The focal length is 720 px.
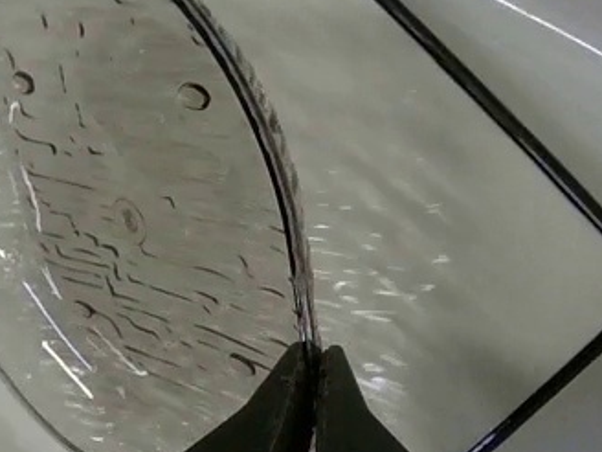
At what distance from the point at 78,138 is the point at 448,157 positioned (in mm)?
86

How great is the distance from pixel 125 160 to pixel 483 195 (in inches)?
3.22

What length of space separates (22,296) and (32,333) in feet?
0.033

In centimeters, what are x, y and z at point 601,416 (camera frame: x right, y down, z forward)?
(6.7, 4.2, 15.4)

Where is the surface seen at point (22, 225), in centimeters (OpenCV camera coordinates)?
(-7.0, 0.0, 18.7)

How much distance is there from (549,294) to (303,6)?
0.088 metres

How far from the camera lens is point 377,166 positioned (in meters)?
0.166

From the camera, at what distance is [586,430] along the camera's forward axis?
156 mm

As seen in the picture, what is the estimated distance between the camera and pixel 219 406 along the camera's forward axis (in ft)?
0.562

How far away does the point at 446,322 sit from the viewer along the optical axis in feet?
0.534

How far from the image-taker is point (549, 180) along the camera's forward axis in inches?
5.97

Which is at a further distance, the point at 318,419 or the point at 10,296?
the point at 10,296

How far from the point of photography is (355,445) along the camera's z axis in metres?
0.089

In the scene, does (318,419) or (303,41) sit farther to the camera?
(303,41)

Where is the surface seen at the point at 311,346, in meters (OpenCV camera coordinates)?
(0.002, 0.024, 0.145)

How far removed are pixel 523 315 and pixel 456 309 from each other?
1.5 cm

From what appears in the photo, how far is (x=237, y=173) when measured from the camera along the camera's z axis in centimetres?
16.0

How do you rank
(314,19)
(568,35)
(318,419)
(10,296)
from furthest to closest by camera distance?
(10,296) > (314,19) > (568,35) > (318,419)

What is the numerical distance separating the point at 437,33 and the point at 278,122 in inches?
1.67

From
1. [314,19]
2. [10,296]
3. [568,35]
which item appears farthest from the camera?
[10,296]

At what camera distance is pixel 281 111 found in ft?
0.584

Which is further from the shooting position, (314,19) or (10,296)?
(10,296)

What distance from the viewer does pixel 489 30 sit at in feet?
0.523
